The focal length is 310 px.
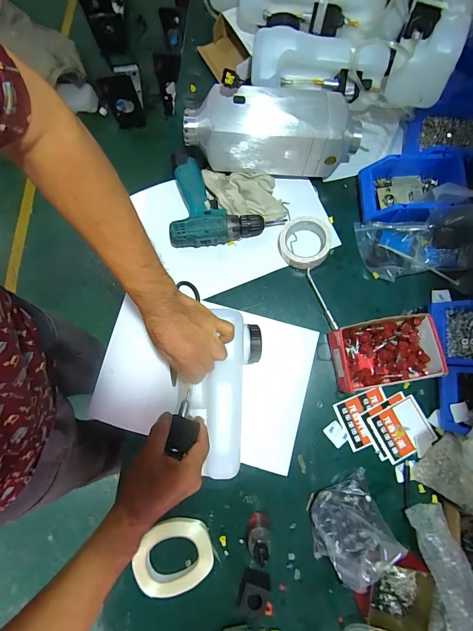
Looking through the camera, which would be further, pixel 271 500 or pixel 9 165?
pixel 9 165

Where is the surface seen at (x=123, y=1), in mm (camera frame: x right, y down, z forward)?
(-558, -1559, 1531)

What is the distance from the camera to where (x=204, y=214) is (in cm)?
60.8

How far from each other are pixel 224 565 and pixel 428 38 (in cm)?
95.6

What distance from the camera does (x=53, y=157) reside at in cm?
29.0

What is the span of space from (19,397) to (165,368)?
11.59 inches

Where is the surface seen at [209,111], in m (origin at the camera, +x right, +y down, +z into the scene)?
(-0.049, -0.380, 0.574)

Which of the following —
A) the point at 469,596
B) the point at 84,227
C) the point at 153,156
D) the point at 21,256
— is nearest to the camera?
the point at 84,227

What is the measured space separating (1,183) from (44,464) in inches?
56.39

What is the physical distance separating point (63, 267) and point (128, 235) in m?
1.215

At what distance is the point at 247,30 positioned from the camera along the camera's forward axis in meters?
0.654

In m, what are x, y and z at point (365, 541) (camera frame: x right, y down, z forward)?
(0.201, 0.351, 0.489)

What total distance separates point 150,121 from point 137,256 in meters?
1.535

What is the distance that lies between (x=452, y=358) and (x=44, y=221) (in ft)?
5.055

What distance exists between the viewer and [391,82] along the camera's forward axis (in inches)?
21.81

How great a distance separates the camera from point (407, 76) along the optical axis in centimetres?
53.4

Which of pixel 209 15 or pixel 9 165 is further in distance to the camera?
pixel 9 165

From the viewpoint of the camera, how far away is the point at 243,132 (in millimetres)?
551

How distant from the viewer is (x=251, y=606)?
19.41 inches

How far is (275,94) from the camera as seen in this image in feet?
1.866

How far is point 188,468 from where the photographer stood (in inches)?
15.39

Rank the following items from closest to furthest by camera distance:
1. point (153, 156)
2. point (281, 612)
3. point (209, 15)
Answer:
1. point (281, 612)
2. point (209, 15)
3. point (153, 156)
